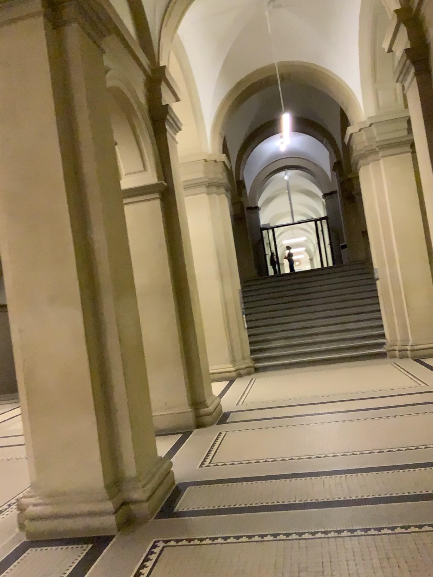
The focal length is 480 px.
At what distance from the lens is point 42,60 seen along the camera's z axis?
3.73m

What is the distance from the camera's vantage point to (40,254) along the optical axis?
145 inches

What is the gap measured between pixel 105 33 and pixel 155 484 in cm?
397

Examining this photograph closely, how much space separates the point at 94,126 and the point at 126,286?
1.36m

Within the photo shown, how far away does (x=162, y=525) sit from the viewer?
337 centimetres

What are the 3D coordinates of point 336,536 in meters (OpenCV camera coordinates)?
(0.73, 1.54, 2.91)

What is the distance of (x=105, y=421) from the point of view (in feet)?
12.2

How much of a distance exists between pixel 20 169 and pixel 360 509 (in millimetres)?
3506

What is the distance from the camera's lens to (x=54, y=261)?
367cm

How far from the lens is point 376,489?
3.48 m

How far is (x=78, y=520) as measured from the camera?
3.47m

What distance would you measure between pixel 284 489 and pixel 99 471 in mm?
1412

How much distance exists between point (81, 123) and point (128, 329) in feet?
5.56

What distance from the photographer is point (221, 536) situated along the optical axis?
3104 millimetres

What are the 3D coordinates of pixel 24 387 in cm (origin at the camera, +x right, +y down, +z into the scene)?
(-147, 82, 372)

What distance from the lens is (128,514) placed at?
11.3ft

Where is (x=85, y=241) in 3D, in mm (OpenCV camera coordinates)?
(-1024, -324, 3795)

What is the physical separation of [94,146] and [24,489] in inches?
111
